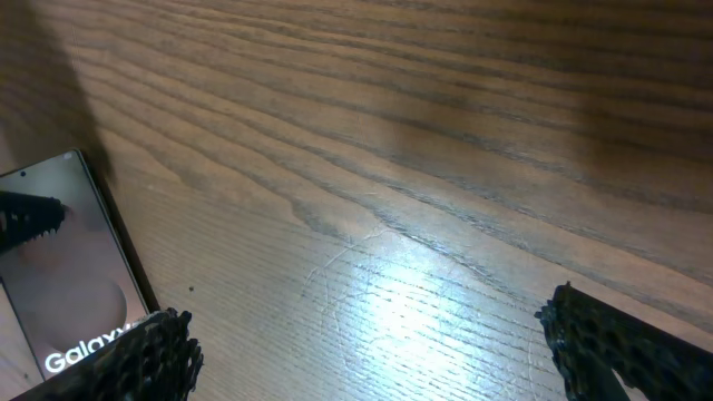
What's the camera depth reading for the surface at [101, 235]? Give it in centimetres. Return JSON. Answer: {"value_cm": 23.9}
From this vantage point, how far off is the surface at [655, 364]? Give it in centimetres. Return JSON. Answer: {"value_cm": 6.1}
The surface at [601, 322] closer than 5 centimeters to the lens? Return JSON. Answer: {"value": false}
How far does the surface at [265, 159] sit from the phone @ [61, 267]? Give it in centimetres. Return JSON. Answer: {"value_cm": 16.8}
